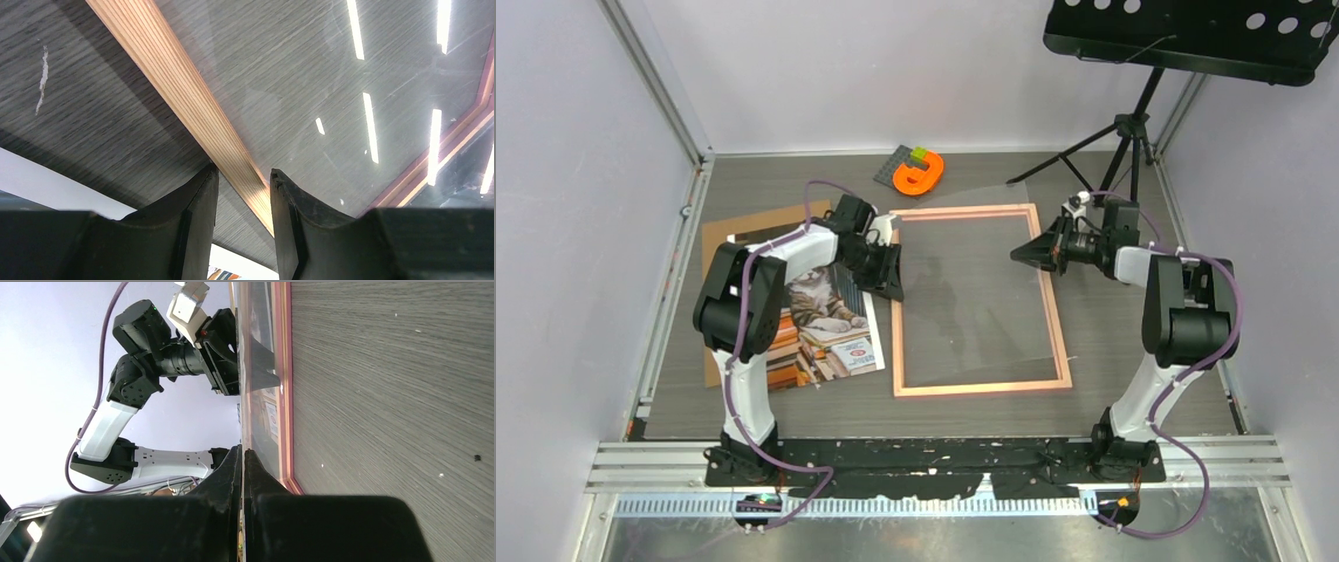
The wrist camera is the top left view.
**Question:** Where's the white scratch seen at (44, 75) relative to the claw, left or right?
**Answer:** Left

